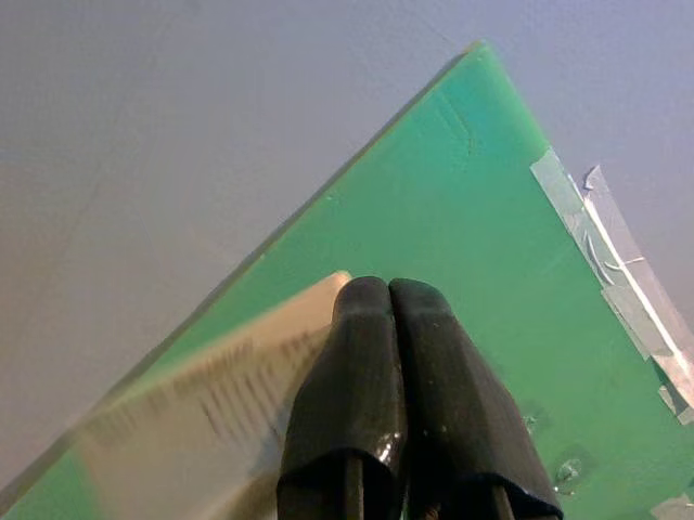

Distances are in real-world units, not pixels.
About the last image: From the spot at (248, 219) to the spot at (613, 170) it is 0.280 m.
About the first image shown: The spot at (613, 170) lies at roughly 0.343 m from the camera.
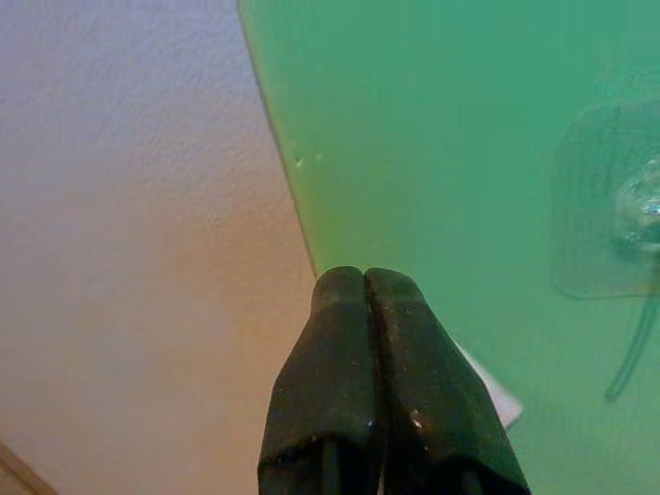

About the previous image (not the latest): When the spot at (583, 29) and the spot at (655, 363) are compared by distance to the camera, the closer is the spot at (583, 29).
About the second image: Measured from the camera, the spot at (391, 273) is 0.098 m away.
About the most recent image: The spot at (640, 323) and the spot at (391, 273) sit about 0.081 m from each other.
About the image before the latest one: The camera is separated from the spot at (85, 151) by 0.240 m.
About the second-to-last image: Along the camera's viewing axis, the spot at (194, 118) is 0.250 m out.
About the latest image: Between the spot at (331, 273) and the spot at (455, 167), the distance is 0.045 m.
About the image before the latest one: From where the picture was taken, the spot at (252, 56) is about 0.247 m away.
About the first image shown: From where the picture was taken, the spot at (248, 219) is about 0.278 m away.
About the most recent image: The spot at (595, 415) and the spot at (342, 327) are 0.120 m apart.
